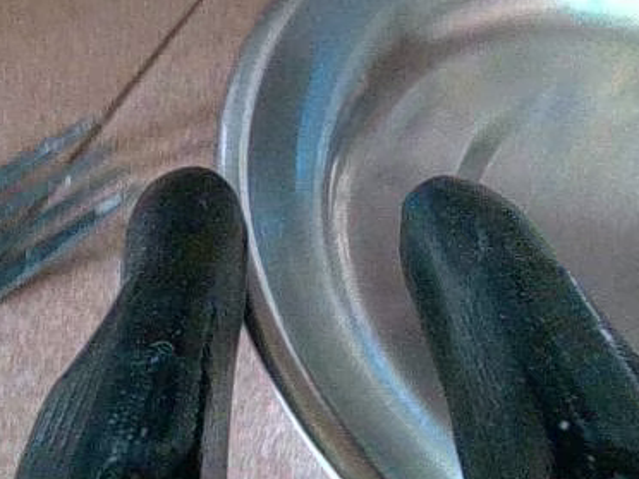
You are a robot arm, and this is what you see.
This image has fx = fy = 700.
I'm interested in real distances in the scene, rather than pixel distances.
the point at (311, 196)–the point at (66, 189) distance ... 49 mm
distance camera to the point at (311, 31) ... 151 mm
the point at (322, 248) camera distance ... 131 mm
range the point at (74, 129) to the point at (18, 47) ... 27 mm
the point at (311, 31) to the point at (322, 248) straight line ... 52 mm
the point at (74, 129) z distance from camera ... 144 mm
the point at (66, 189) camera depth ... 136 mm
